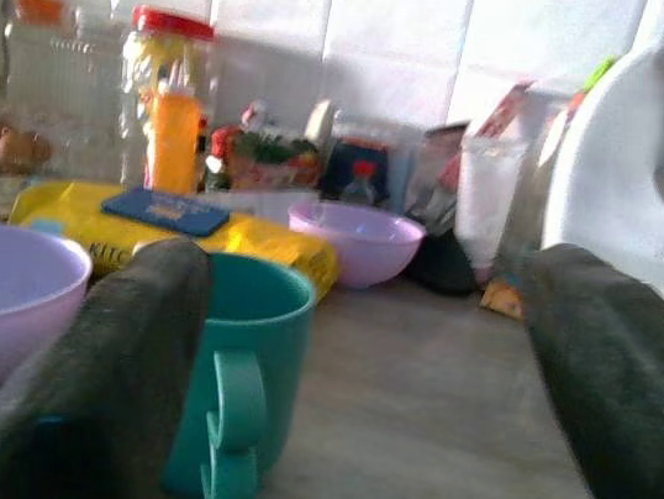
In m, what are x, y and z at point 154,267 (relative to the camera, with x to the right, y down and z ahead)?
(-0.029, 0.003, 0.082)

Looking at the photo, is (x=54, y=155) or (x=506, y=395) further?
(x=54, y=155)

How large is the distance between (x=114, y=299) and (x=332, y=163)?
0.56m

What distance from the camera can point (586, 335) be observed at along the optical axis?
0.238 ft

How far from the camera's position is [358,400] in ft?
1.01

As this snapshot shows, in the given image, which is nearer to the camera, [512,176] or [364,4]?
[512,176]

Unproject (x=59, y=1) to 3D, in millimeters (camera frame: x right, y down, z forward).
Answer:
(-413, -376, 770)

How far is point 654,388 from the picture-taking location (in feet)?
0.20

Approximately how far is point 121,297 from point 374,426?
24.0 centimetres

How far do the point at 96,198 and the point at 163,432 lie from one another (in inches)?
15.21

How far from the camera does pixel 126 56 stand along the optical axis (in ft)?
2.26

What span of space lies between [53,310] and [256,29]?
57.5cm

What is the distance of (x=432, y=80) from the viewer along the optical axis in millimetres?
639

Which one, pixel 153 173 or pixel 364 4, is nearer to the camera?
pixel 153 173

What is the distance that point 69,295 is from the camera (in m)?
0.25

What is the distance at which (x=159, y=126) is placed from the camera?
528 mm

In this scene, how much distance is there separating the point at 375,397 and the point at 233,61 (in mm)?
574

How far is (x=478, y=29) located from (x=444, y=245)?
0.938 ft

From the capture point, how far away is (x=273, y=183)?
0.56m

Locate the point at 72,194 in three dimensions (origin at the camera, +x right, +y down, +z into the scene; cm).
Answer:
(-20.9, -4.4, 40.9)

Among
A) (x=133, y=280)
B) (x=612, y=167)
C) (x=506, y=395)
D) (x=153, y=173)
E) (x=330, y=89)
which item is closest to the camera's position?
(x=133, y=280)

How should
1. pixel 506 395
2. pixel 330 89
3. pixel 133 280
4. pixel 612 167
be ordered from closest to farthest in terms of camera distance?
1. pixel 133 280
2. pixel 506 395
3. pixel 612 167
4. pixel 330 89

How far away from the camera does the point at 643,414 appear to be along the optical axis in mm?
61
